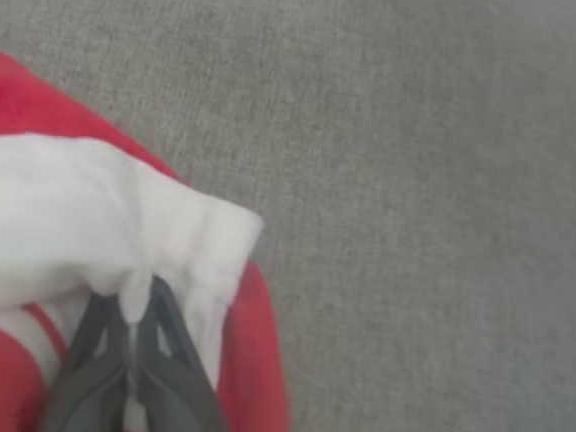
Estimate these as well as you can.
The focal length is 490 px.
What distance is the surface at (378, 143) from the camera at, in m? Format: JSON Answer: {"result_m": 0.16}
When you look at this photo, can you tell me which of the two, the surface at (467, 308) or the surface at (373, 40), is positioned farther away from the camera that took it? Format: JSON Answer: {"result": "surface at (373, 40)"}
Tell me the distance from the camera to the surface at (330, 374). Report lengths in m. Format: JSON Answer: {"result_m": 0.12}
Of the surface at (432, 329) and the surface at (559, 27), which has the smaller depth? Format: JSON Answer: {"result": "surface at (432, 329)"}
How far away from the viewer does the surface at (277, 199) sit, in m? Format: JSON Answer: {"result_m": 0.14}
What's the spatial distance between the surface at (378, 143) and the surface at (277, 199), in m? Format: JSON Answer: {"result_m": 0.04}
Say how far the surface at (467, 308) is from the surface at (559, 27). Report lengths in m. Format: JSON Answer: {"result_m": 0.13}
